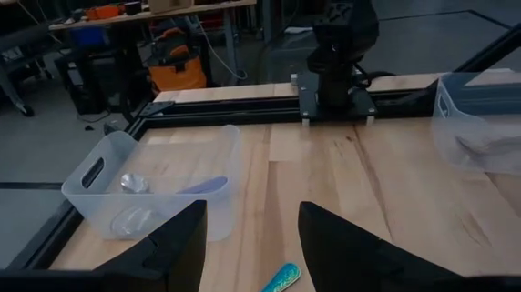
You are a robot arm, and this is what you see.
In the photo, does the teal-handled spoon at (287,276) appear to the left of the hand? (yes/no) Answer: No
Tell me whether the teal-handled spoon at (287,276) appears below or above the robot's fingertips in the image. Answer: Below
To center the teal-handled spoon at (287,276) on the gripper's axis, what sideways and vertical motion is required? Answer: Right 4.5 centimetres, down 14.9 centimetres
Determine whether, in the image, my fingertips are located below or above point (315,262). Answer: Above
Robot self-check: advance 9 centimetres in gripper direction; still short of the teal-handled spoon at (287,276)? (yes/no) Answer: Yes
